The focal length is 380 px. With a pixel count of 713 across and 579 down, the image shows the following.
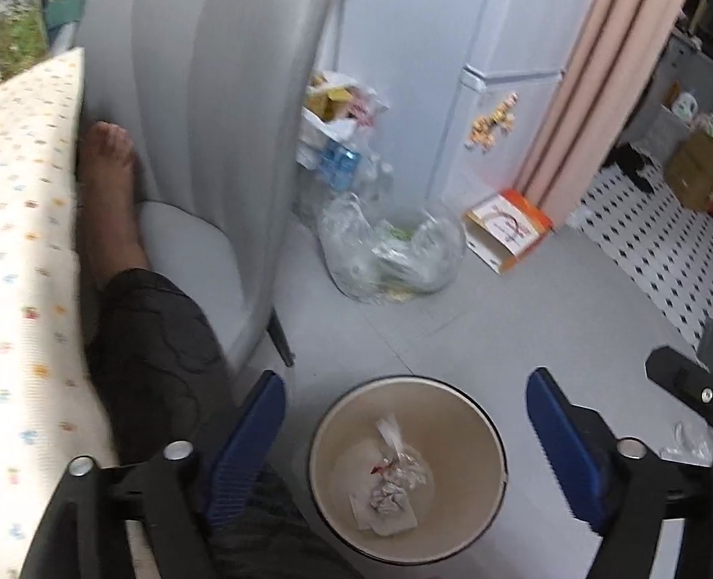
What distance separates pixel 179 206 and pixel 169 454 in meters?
0.586

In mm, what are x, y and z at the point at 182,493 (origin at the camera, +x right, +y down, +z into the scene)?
(-38, 43, 65)

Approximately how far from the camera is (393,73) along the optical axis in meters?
0.875

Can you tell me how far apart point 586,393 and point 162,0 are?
1308 mm

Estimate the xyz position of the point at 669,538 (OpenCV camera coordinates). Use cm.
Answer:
(91.7, 79.5, 64.8)

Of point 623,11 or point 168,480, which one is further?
point 623,11

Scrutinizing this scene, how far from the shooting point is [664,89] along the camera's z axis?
1520 mm

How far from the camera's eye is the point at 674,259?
130.2cm

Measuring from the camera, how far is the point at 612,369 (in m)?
0.966

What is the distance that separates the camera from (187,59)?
40.9cm

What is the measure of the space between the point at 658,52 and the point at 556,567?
1.394 m

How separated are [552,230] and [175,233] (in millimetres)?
1239

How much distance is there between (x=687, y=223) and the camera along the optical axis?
1.512 metres

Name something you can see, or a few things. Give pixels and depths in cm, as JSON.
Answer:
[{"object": "round beige trash bin", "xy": [464, 417], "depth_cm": 47.0}]

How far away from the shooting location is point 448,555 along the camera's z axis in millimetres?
340

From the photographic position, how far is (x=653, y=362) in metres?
0.134

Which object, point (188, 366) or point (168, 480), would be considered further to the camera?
point (188, 366)

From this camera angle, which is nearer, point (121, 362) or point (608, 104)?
point (121, 362)
